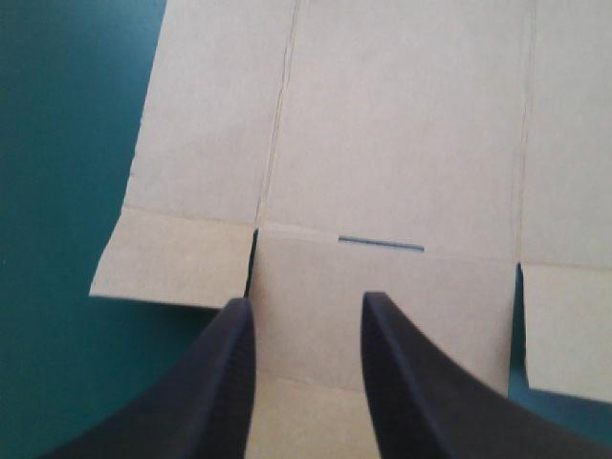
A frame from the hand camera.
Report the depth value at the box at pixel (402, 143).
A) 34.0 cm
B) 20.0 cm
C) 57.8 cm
A)

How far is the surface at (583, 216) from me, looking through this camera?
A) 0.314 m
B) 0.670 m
A)

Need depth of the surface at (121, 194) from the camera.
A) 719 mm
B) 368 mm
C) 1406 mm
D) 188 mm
B)

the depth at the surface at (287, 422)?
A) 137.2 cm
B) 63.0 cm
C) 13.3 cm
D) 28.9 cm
D)

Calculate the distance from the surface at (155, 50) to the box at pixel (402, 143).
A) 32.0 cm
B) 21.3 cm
B)

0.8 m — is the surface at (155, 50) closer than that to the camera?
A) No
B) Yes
B)

